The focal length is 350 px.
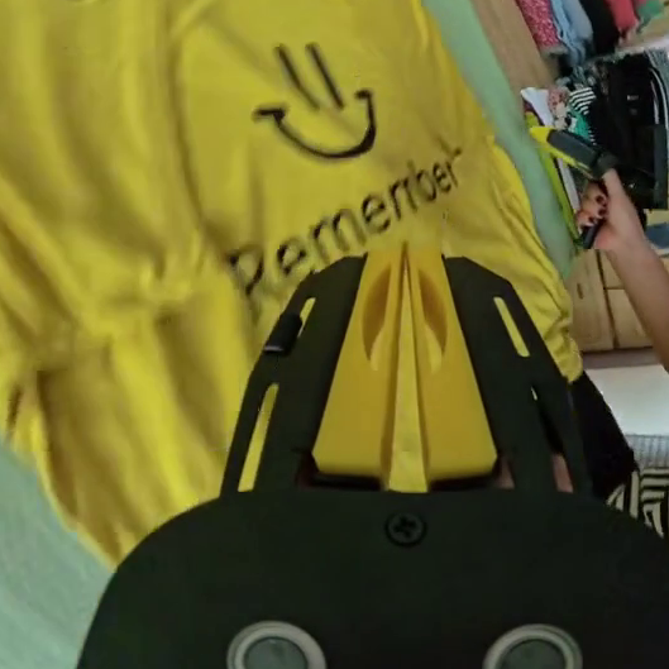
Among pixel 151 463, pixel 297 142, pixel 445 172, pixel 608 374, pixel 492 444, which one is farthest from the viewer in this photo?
pixel 608 374

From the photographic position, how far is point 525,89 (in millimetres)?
507

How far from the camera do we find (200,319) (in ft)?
0.616

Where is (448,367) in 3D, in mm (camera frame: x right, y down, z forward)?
(26, 8, 80)

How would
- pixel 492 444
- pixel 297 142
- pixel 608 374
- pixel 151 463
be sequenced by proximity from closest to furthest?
pixel 492 444 < pixel 151 463 < pixel 297 142 < pixel 608 374

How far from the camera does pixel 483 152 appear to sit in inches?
14.44

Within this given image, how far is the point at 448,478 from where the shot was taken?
66 mm

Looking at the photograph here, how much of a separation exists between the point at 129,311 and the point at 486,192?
371 mm

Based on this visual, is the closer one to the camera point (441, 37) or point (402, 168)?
point (402, 168)

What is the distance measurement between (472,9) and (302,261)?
636mm

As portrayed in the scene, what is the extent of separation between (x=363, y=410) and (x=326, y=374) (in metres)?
0.012

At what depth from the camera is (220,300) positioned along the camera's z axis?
194 millimetres

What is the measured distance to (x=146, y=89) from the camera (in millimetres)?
160

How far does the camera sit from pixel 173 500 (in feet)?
0.586

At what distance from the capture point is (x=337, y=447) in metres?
0.071

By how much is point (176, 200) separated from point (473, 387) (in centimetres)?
17.2

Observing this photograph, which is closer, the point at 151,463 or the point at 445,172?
the point at 151,463

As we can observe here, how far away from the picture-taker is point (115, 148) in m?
0.155

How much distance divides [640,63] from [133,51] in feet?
3.797

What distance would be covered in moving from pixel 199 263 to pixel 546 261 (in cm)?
44.7

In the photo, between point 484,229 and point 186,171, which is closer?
point 186,171

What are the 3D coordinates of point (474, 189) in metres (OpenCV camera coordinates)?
(0.154, -0.159, 0.349)

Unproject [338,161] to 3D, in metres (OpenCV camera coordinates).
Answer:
(-0.001, -0.125, 0.240)
